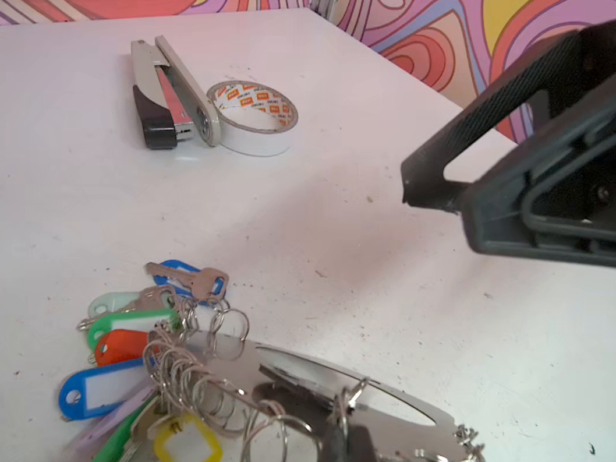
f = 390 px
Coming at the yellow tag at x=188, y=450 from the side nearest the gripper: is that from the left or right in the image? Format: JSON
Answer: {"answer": "right"}
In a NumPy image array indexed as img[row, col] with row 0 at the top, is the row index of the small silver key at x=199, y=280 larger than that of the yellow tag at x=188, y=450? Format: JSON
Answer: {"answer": "no"}
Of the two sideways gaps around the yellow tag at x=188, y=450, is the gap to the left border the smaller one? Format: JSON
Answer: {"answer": "yes"}
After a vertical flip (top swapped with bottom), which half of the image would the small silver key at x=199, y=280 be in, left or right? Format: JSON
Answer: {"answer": "left"}
